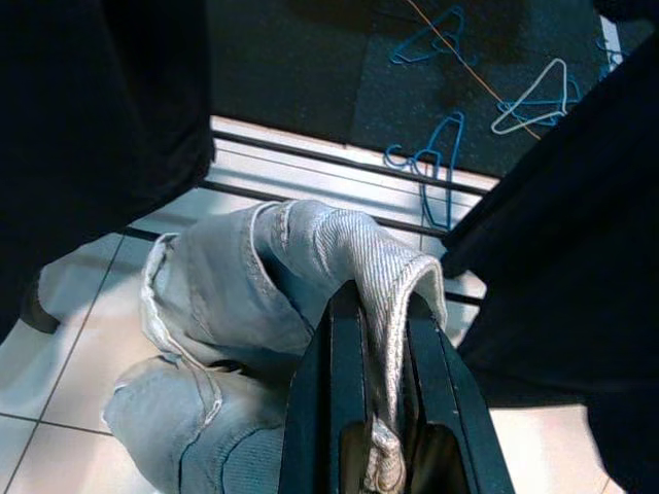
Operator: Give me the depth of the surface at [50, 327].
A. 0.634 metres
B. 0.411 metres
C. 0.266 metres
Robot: A
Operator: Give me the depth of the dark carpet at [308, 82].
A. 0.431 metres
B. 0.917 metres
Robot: B
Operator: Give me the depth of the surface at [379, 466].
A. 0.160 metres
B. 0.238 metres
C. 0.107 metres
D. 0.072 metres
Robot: D
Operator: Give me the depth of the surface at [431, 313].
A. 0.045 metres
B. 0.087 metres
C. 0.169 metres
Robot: B
